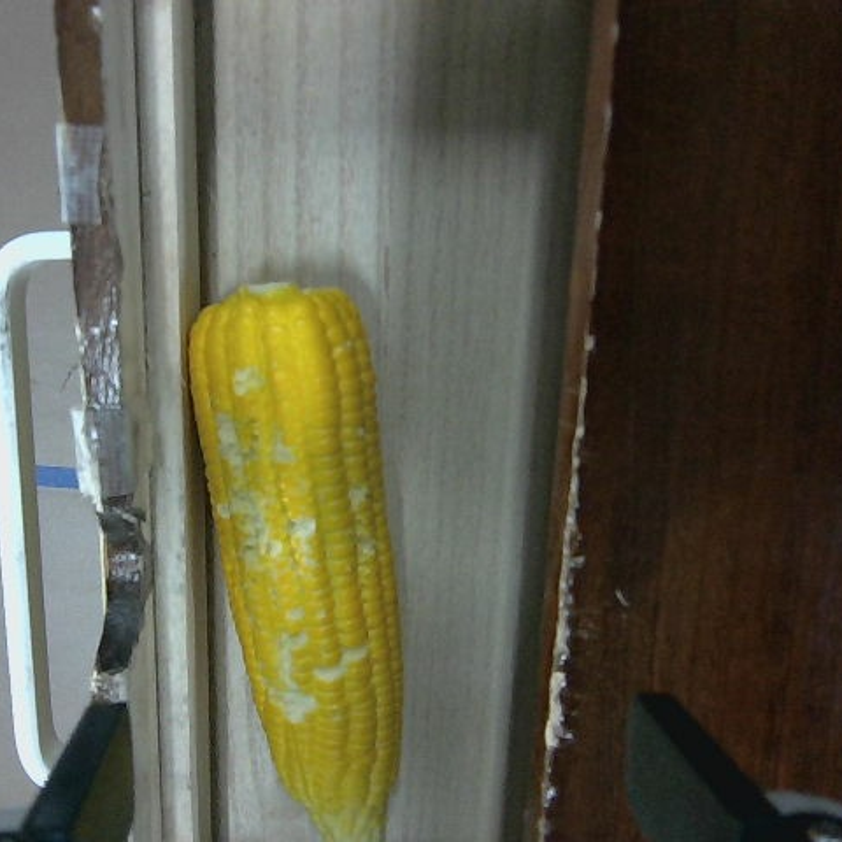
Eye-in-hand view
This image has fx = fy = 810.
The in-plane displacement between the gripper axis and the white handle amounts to 0.081 m to the left and 0.097 m up.
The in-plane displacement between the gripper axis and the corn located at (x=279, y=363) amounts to 0.020 m to the left and 0.067 m up.
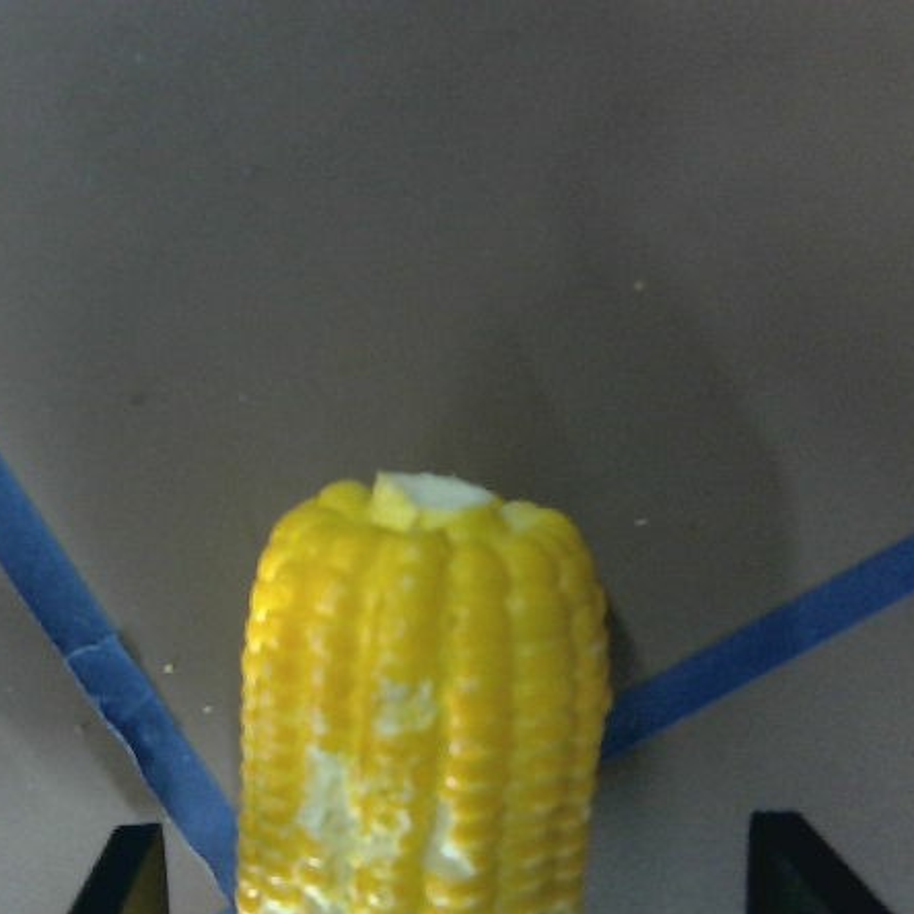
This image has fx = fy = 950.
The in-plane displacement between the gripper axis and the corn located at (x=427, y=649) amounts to 0.006 m to the left and 0.044 m up.
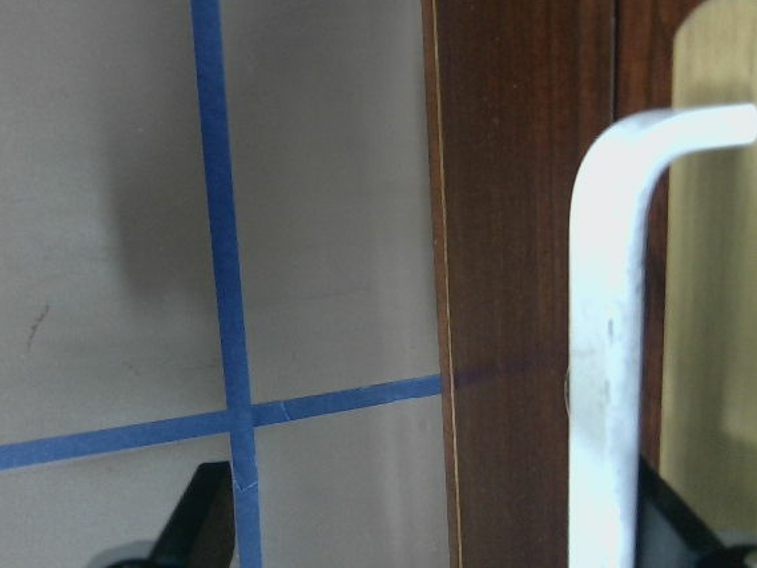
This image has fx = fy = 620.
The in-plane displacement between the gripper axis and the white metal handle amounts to 0.032 m to the right and 0.079 m up.
